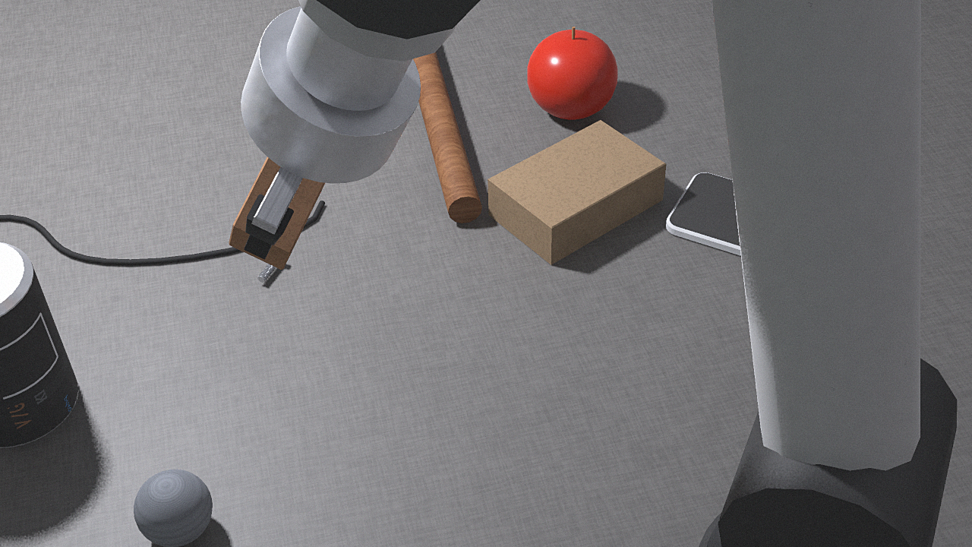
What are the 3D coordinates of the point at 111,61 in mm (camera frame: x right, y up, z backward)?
(-323, 182, -1046)

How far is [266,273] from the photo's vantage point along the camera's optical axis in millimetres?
836

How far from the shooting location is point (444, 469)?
720mm

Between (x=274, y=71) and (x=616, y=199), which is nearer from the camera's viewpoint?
(x=274, y=71)

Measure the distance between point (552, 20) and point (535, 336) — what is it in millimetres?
386

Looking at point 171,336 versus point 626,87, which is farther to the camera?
point 626,87

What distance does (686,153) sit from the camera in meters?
0.934

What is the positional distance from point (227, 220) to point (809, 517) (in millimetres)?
516

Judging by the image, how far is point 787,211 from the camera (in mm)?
434

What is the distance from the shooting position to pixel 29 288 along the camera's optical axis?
690 mm

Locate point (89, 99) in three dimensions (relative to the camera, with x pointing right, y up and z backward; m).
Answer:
(-0.328, 0.144, -1.005)

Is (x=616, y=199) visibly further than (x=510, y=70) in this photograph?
No

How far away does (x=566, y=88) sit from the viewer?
36.43 inches

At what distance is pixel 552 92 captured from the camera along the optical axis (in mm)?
931

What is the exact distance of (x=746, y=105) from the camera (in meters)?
0.417

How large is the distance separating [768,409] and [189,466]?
368mm

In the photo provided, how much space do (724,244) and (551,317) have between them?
138mm
